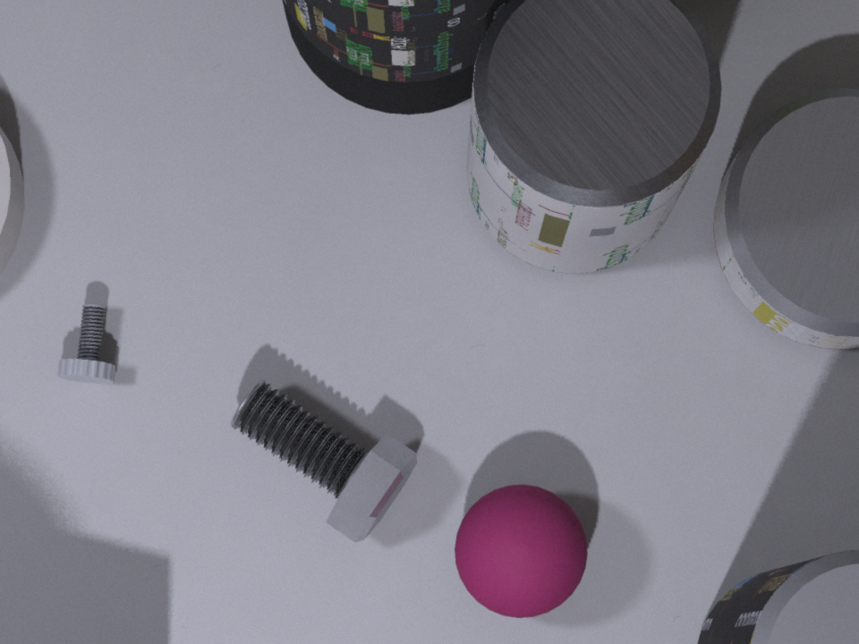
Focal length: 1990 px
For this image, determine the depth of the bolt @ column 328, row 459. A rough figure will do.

Approximately 66 cm.

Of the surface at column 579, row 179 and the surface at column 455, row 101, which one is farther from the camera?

The more distant is the surface at column 455, row 101.

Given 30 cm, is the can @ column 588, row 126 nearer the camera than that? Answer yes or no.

no

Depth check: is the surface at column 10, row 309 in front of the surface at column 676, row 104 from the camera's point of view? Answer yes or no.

no

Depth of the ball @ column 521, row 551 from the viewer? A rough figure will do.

63 cm.

